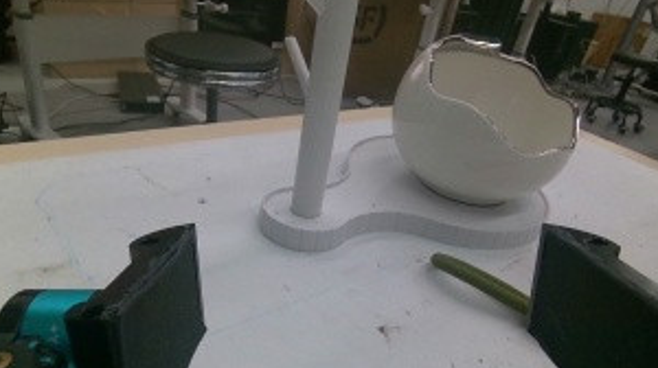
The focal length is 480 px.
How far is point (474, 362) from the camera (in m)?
0.24
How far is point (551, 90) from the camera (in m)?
0.37
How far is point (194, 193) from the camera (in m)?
0.33
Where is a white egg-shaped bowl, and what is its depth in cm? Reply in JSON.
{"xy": [483, 123], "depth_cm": 29.9}
